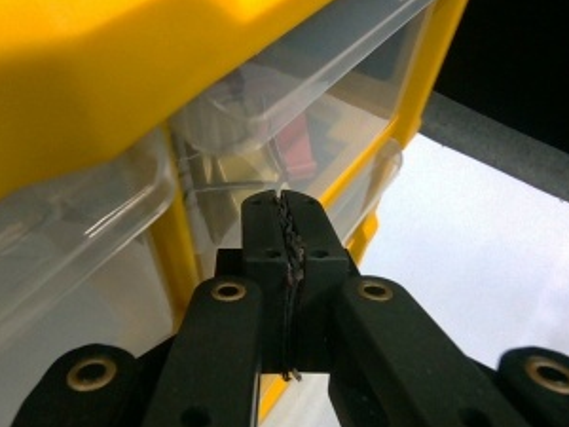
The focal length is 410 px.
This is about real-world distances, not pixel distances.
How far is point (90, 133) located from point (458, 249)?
16.05 inches

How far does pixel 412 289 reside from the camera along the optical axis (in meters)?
0.37

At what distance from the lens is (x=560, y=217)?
17.11 inches

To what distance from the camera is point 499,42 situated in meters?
1.18

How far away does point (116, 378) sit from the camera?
0.06 meters

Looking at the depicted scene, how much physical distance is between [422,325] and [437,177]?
16.31 inches

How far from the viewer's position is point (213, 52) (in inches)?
1.90

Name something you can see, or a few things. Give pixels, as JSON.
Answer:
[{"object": "clear drawer", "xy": [312, 118]}]

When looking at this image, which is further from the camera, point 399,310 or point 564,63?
point 564,63

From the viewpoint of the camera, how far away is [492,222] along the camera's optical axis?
0.42 meters

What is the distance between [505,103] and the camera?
4.207 feet

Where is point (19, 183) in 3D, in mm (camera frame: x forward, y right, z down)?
(39, -27, -3)

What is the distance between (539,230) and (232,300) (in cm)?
43.3

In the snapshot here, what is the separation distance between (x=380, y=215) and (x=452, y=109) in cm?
113.0

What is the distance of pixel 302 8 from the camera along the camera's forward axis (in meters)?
0.06

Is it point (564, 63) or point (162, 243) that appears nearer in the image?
point (162, 243)

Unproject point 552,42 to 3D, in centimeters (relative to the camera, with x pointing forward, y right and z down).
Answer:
(109.8, 66.2, -42.5)

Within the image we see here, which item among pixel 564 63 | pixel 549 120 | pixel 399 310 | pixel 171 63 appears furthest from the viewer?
pixel 549 120
